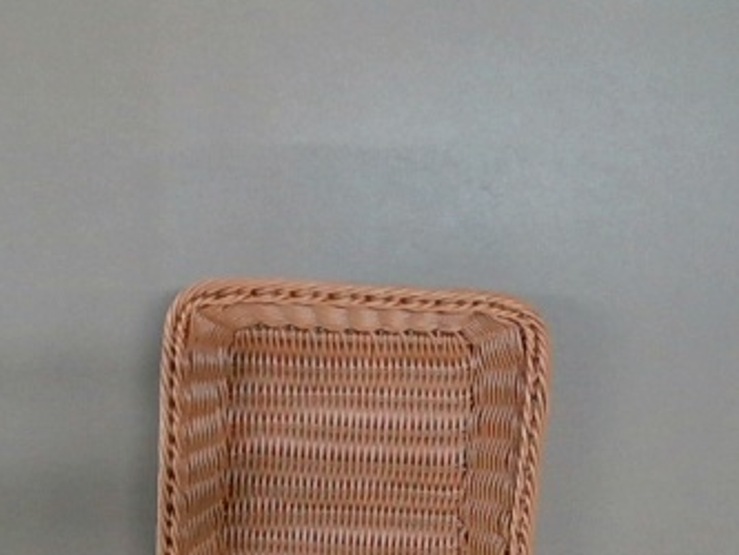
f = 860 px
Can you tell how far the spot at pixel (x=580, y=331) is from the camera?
Approximately 60.7 centimetres.
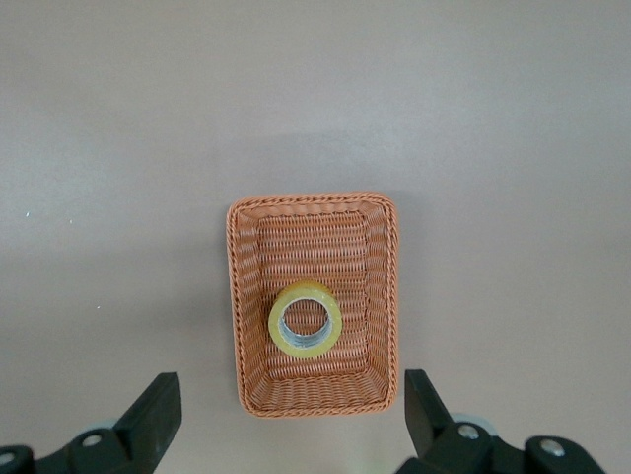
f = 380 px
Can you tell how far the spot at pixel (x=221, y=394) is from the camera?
Approximately 64.2 centimetres.
